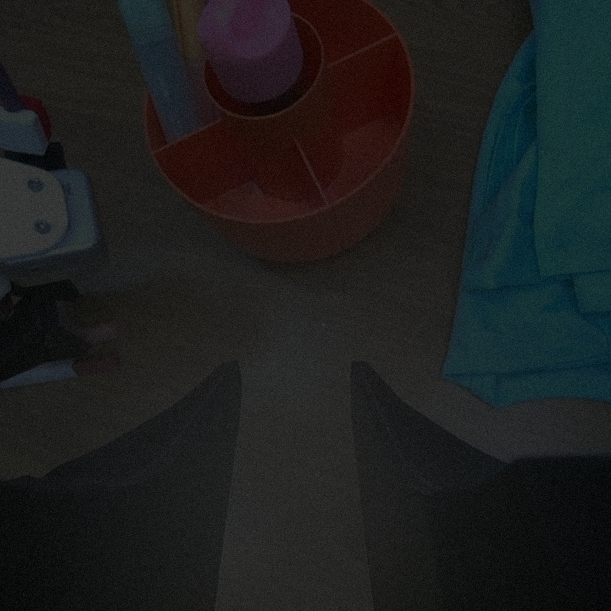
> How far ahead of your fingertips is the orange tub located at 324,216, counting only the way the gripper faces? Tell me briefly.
Estimated 12.0cm.
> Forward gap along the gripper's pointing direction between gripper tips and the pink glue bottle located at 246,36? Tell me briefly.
14.0cm from the fingertips.
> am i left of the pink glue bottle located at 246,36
no
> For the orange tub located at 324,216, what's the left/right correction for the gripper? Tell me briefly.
Estimate: 1.2cm right.
